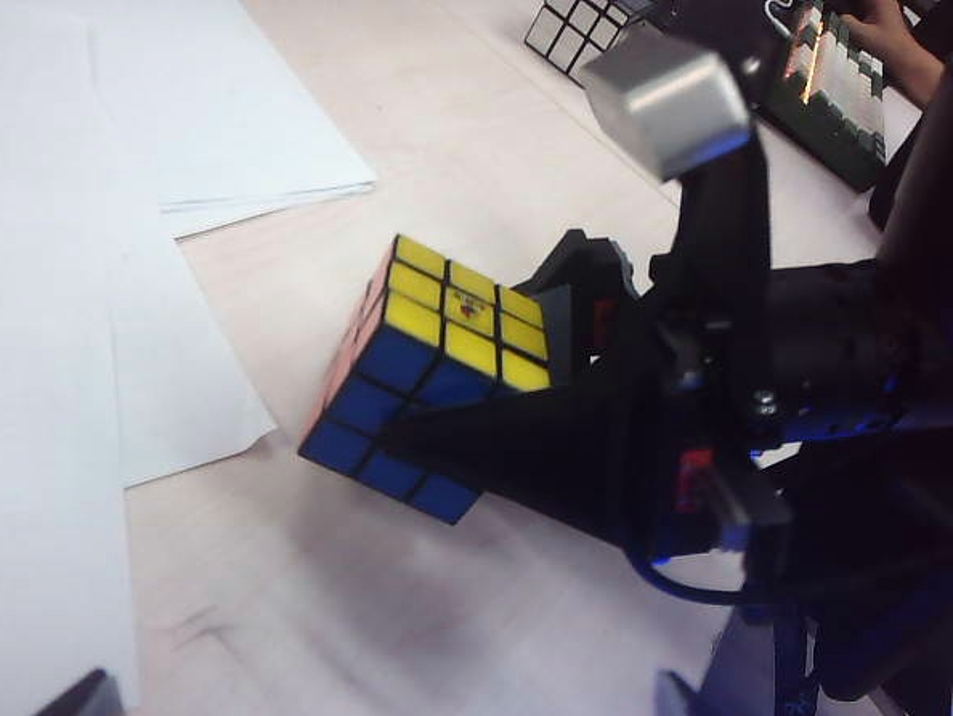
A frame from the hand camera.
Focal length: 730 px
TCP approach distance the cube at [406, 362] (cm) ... 11.7
